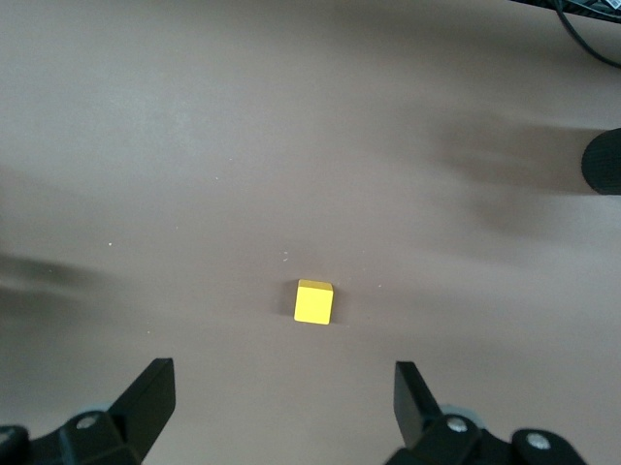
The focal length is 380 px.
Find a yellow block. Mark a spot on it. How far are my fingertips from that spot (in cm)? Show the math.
Where the fingertips would meet: at (288, 370), depth ≈ 16.4 cm
Yellow block: at (313, 302), depth ≈ 52.2 cm
Forward = object depth - fingertip depth = 52.2 - 16.4 = 35.8 cm
Right of the fingertips ≈ 1.2 cm
Down from the fingertips ≈ 3.6 cm
Distance = √(forward² + right² + down²) = √(35.8² + 1.2² + 3.6²) = 36.0 cm
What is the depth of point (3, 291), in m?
0.569
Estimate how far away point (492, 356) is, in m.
0.582
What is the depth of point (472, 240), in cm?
56.2
